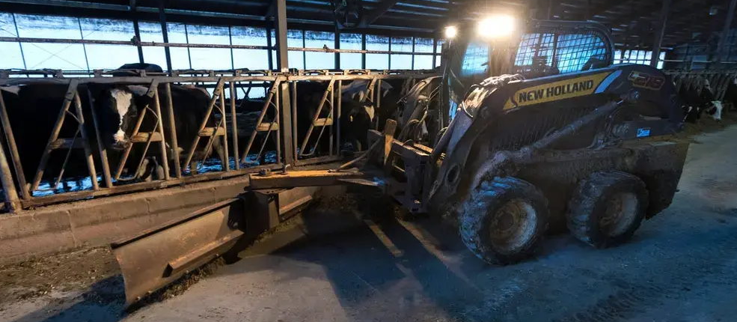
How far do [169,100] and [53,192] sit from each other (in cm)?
193

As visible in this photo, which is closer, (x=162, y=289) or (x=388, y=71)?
(x=162, y=289)

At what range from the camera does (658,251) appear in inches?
162

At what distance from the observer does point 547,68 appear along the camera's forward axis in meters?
4.47

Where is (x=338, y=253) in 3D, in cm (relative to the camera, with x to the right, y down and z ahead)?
(-35, 108, 429)

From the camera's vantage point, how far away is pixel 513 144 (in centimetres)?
416

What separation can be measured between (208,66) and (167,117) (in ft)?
26.0

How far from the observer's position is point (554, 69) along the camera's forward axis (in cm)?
449

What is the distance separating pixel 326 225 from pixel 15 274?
3488mm

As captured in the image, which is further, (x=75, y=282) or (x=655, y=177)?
(x=655, y=177)

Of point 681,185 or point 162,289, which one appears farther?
point 681,185

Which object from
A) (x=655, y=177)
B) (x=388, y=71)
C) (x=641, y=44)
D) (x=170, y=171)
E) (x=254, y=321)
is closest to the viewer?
(x=254, y=321)

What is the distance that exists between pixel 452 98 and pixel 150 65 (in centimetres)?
751

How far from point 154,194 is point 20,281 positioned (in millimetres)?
1576

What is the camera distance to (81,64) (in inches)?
403

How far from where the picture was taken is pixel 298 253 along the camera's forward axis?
4.27m

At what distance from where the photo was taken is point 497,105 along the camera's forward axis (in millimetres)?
3628

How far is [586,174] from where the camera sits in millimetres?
4216

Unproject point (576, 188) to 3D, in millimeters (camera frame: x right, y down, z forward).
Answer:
(2299, 300, 4141)

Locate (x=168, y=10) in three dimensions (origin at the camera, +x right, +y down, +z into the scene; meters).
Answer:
(-5.97, -4.50, 10.62)

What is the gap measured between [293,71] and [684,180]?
6888mm

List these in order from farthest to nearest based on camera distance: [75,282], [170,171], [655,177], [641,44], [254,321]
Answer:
[641,44] → [170,171] → [655,177] → [75,282] → [254,321]

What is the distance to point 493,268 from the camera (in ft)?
12.5
